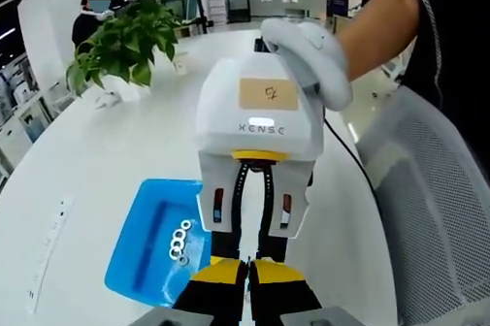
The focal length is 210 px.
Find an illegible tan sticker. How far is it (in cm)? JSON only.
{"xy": [268, 93], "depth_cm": 8.6}
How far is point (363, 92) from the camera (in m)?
2.135
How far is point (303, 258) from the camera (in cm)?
23.7
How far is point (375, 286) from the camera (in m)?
0.192
